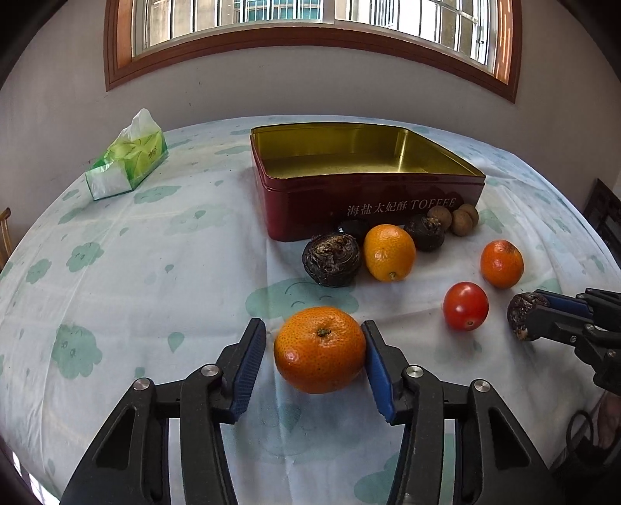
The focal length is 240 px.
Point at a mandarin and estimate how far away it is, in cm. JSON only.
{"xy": [320, 350], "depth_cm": 9.0}
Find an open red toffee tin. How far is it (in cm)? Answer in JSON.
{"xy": [311, 210], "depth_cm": 16.8}
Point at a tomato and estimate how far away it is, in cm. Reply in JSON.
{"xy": [466, 306], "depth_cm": 11.5}
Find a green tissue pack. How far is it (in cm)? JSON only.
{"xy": [128, 155], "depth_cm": 23.6}
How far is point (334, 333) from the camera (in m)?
0.095
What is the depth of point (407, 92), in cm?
58.5
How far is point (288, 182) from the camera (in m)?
0.151
